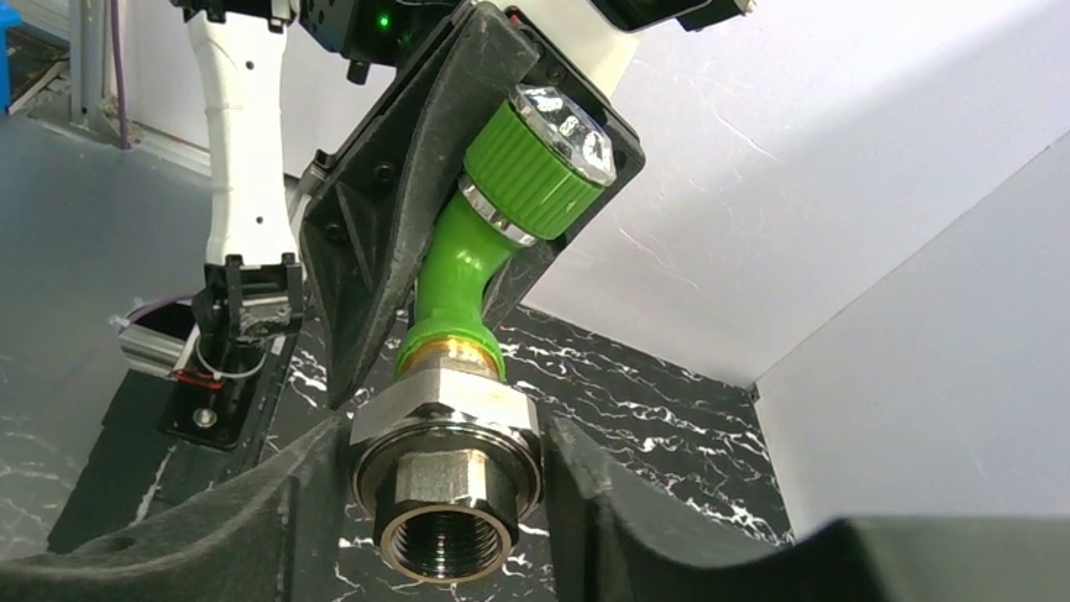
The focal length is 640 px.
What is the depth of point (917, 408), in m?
0.784
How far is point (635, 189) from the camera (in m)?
0.813
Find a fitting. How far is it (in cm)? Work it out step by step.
Pixel: (443, 431)
Opposite edges: (376, 541), (522, 394)
Size in the image = √((522 − 376)² + (541 − 394)²) = 207 px
True size ≈ 4.0 cm
Distance from the camera = focal length × true size / size in the image = 640 × 4.0 / 207 = 12.4 cm
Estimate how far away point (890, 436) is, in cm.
80.4
